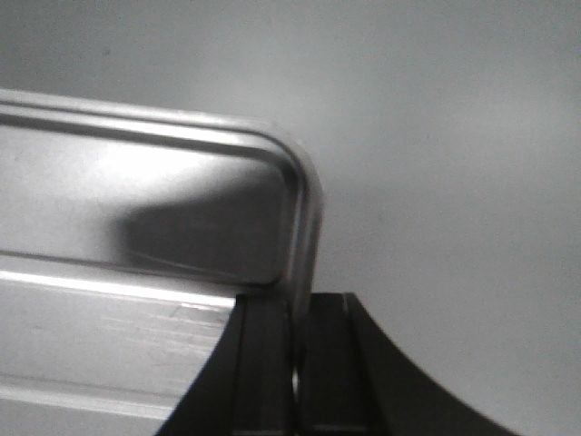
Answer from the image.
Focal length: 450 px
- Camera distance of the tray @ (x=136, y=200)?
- About 122 millimeters.
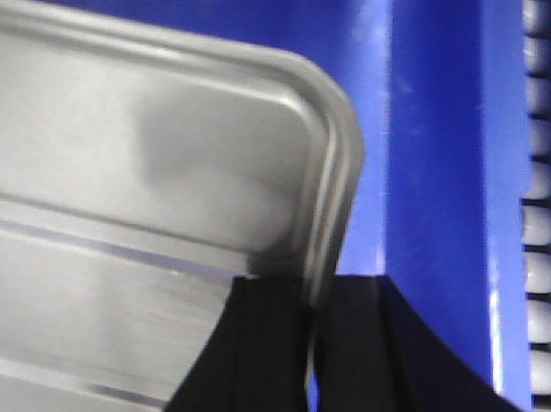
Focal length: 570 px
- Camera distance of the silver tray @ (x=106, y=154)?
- About 130 millimeters.
